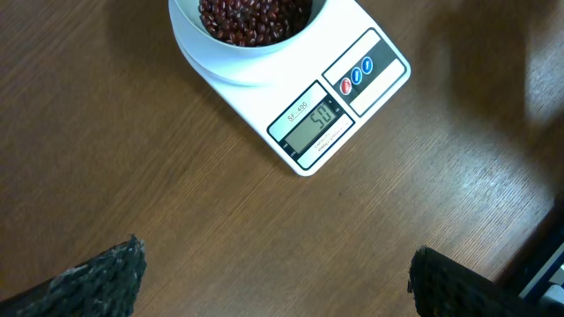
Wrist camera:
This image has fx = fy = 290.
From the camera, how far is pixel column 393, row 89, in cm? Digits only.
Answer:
27.7
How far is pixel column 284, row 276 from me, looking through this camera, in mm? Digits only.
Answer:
288
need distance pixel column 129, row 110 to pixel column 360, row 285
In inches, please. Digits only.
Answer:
11.5
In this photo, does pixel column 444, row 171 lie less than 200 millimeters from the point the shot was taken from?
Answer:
Nope.
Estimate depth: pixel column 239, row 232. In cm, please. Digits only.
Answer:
28.7
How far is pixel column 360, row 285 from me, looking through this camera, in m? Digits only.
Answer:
0.290
